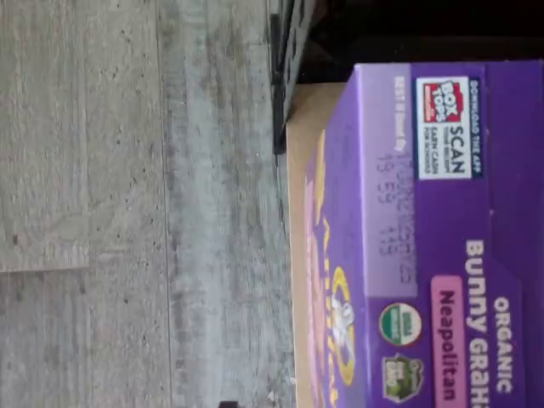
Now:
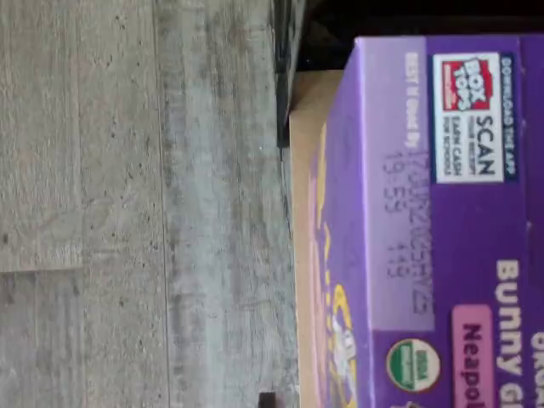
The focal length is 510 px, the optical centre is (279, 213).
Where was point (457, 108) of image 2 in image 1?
[435, 120]
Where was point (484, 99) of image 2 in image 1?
[456, 113]
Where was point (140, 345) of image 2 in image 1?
[144, 340]
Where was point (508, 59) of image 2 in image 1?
[475, 82]
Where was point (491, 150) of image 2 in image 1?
[462, 154]
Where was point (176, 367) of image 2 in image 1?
[177, 361]
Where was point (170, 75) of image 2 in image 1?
[172, 86]
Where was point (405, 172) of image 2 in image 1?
[394, 171]
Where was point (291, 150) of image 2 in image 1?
[288, 157]
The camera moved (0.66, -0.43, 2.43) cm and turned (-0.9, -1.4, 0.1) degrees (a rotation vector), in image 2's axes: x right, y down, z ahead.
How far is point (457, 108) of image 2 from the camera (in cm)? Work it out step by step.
Same point in image 1: (435, 120)
Lens distortion: small
With the camera's turn undone = (435, 120) rotated by (0.9, 1.4, -0.1) degrees = (449, 111)
Disparity in x = 449 − 457 = -8 px, too small to triangulate
Depth ≈ 9.8 cm
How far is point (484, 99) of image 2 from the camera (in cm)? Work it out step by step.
Same point in image 1: (456, 113)
Lens distortion: small
With the camera's turn undone = (456, 113) rotated by (0.9, 1.4, -0.1) degrees = (471, 103)
Disparity in x = 471 − 484 = -13 px
Pixels from centre = 471 − 279 = 192 px
Depth = (focal length × move right − pixels from centre × move ahead) ÷ disparity = (510 × 0.66 − 192 × 2.43) ÷ (-13) = (336.6 − 466.56) ÷ (-13) = -129.96 ÷ (-13) = 10.0 cm
